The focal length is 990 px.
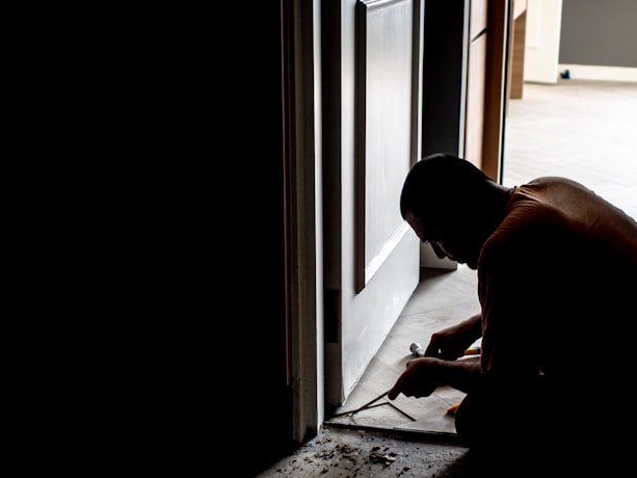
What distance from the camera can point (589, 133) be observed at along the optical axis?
5.48m

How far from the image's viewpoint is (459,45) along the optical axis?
10.2ft

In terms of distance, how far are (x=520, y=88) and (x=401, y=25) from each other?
402 cm

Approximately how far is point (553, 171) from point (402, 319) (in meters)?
1.92

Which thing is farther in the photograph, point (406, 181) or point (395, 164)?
point (395, 164)

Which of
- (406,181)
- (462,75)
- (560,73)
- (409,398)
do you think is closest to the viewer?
(406,181)

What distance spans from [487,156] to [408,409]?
1483mm

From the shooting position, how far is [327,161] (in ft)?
7.20

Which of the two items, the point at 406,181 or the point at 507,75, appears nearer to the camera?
the point at 406,181

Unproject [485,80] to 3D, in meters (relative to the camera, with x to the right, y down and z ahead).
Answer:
(0.61, -0.58, 3.62)

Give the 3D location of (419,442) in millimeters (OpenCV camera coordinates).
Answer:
(236, 476, 2307)

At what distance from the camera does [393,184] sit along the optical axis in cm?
274

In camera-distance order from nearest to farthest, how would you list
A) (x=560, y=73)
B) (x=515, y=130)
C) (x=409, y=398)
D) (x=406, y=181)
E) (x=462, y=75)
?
(x=406, y=181), (x=409, y=398), (x=462, y=75), (x=515, y=130), (x=560, y=73)

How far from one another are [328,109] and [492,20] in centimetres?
159

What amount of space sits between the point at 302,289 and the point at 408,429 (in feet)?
1.51

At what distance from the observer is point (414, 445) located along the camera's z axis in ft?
7.53

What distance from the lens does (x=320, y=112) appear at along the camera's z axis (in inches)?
83.1

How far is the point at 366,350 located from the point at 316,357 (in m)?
0.39

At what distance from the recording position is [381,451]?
226 cm

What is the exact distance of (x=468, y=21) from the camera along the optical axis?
10.1ft

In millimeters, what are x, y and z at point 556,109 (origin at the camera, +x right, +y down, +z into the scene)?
(1480, -807, 6123)

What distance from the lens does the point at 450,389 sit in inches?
102
